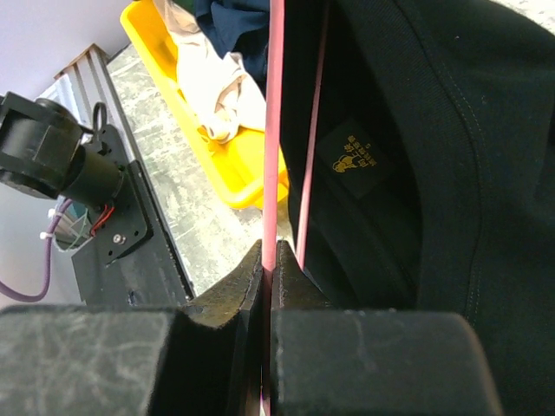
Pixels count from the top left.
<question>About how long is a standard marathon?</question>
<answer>About 42 kilometres (26 miles)</answer>
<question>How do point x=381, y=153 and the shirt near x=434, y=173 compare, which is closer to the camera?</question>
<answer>shirt near x=434, y=173</answer>
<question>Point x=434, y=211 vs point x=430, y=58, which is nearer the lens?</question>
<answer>point x=430, y=58</answer>
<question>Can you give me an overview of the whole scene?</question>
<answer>Black fabric with visible stitching and a small label fills much of the right side, and a thin pink strip runs down the middle to the dark gripper jaws at the bottom. Behind it, a bright yellow container holds cream and dark blue cloth above a speckled grey surface. On the left is a black mechanical device with wires, mounted on a dark plate.</answer>
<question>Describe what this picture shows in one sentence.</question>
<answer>A gripper with dark jaws is close to a black piece of fabric with a gold-printed label, with a yellow plastic container of cloth and part of a robotic device in the background.</answer>
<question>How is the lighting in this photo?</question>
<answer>The scene is brightly lit, though the folds of the black fabric look very dark.</answer>
